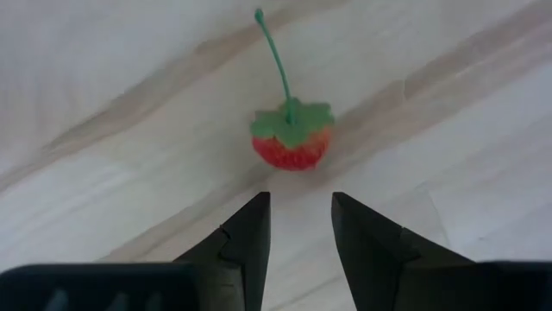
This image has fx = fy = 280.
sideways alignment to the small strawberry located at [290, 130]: Left: 6 millimetres
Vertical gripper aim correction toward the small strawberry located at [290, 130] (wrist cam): Up
